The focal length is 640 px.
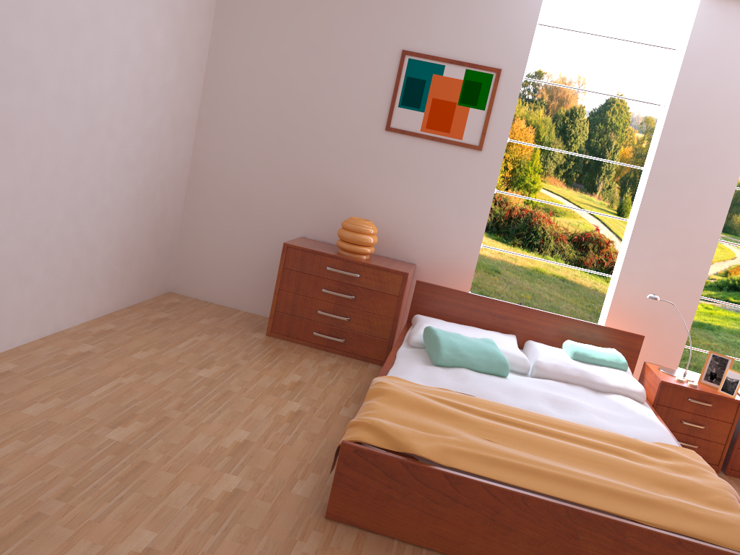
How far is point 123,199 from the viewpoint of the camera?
375cm

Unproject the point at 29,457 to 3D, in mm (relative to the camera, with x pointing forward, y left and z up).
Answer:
(2237, 1190, -629)

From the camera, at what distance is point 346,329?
13.3ft

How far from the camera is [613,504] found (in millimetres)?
2156

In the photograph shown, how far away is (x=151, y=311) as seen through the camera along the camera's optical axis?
4.13 meters

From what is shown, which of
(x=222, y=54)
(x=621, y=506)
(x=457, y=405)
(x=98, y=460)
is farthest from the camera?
(x=222, y=54)

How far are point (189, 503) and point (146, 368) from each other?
3.93 ft

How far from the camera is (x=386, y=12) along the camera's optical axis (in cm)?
411

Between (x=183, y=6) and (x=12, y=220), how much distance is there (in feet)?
5.83

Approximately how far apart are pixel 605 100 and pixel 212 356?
4.36 meters

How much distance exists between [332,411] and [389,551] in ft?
3.58

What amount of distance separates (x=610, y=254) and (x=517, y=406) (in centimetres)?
364

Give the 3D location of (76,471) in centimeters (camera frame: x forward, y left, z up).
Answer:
(222, 101, -67)

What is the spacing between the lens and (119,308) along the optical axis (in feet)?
13.2

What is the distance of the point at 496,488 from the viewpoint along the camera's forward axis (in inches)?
84.2

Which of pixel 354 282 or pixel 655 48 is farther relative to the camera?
pixel 655 48

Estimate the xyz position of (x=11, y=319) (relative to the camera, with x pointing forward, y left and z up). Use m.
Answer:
(3.04, 1.70, -0.20)

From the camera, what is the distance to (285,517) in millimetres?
2221

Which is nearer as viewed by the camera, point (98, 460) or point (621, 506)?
point (621, 506)

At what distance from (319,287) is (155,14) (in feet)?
6.01

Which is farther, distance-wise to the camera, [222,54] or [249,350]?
[222,54]

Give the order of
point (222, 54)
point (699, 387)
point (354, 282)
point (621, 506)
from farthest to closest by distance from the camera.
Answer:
1. point (222, 54)
2. point (354, 282)
3. point (699, 387)
4. point (621, 506)

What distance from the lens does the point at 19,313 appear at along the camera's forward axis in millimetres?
3088
